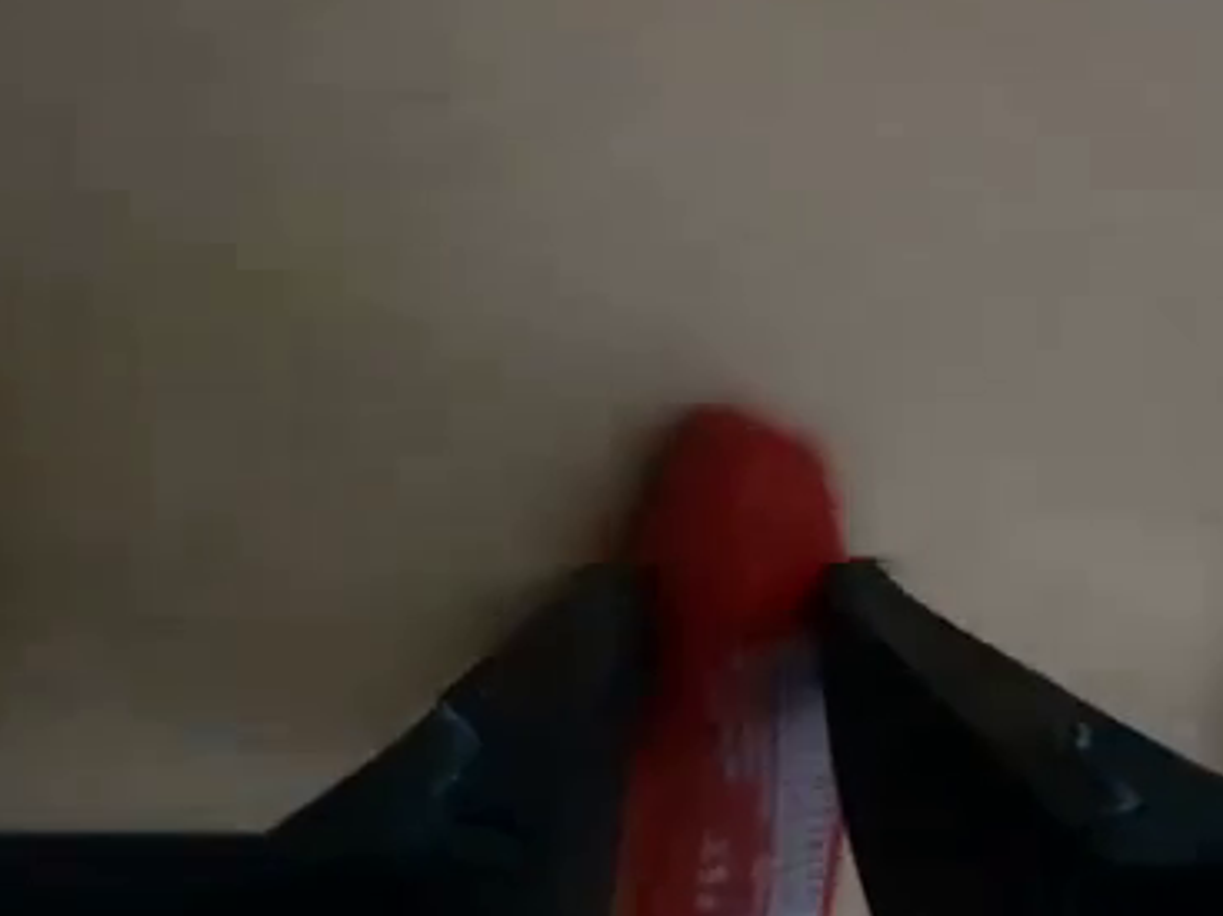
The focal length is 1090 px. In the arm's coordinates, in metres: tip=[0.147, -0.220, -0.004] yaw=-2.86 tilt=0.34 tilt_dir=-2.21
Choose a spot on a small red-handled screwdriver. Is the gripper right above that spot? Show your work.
Small red-handled screwdriver: at (731, 714)
Where the gripper would land: (730, 609)
Gap right in the image ≈ -0.002 m
Gap up in the image ≈ -0.009 m
Image right, in the arm's axes = (cos(yaw), sin(yaw)) = (cos(-2.86), sin(-2.86)) = (-0.961, -0.278)
Image up, in the arm's axes = (-sin(yaw), cos(yaw)) = (0.278, -0.961)
Move = gap right × image right + gap up × image up = -0.002 × (-0.961, -0.278) + (-0.009) × (0.278, -0.961) = (-0.001, 0.009) m
Goal = tip + move = (0.147, -0.220) + (-0.001, 0.009) = (0.146, -0.211) m
Distance to move = √((-0.001)² + 0.009²) = 0.009 m
Lined up (within 0.02 m)? 0.009 < 0.02, so yes
